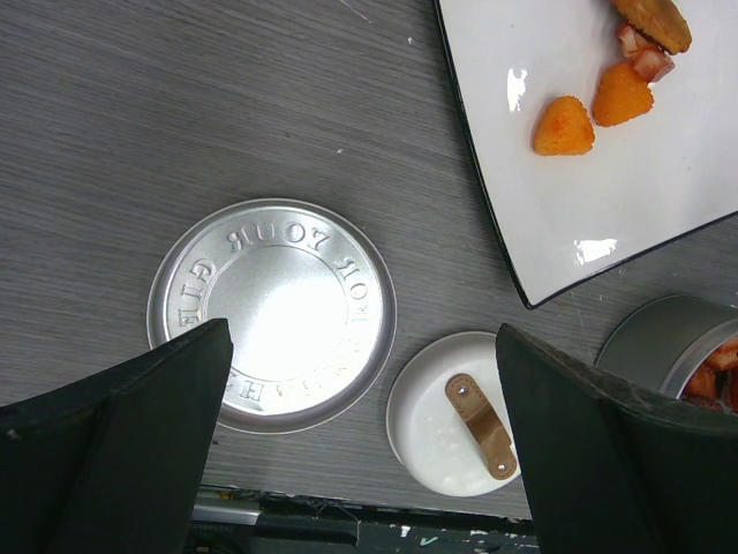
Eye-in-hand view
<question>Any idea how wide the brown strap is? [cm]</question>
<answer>About 1.8cm across.</answer>
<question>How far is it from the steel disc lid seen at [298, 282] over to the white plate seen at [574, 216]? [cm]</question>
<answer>About 17.5cm apart.</answer>
